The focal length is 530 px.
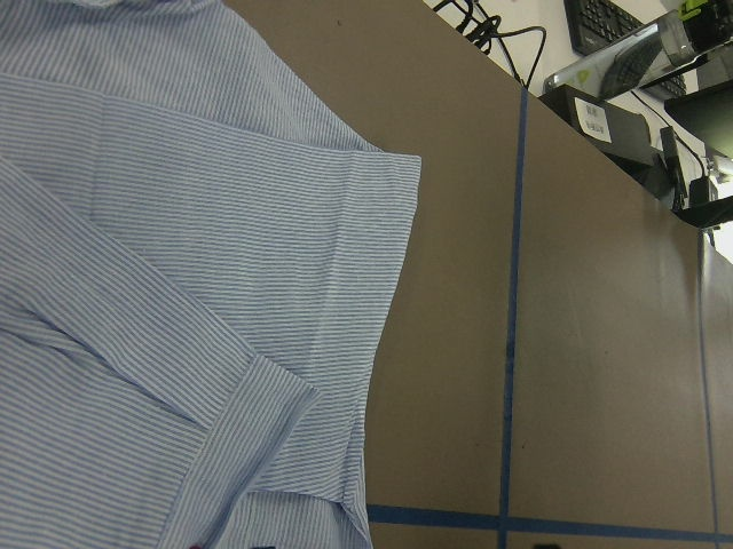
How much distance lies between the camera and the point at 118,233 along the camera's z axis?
25.1cm

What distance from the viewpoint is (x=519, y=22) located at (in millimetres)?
764

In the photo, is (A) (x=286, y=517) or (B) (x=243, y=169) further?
(B) (x=243, y=169)

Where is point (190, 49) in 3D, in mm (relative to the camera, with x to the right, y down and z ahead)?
(-98, -128, 297)

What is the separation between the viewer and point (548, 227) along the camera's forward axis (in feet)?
1.667

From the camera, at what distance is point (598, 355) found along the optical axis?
0.522 meters

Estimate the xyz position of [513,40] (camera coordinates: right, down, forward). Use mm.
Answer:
(204, -331, 742)

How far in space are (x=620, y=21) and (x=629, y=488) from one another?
842 millimetres

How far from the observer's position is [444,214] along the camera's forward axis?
1.364 feet

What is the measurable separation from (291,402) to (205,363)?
2.00 inches

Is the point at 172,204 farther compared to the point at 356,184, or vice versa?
the point at 356,184

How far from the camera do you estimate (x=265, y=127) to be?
0.317 meters

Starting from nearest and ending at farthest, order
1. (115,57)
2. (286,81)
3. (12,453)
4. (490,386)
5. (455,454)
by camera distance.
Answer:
(12,453) < (115,57) < (286,81) < (455,454) < (490,386)

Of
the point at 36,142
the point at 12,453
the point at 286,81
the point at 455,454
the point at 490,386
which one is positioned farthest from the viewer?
the point at 490,386

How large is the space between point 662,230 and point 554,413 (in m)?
0.363

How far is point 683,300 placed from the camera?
68.3cm

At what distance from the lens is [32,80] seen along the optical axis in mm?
238

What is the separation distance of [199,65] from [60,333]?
0.166m

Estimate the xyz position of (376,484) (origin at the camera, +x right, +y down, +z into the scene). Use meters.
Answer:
(0.006, 0.126, 0.325)

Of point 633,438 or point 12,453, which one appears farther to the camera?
point 633,438

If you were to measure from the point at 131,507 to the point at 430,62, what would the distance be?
382 mm

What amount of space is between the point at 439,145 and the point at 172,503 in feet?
1.037

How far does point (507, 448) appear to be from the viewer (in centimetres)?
40.9
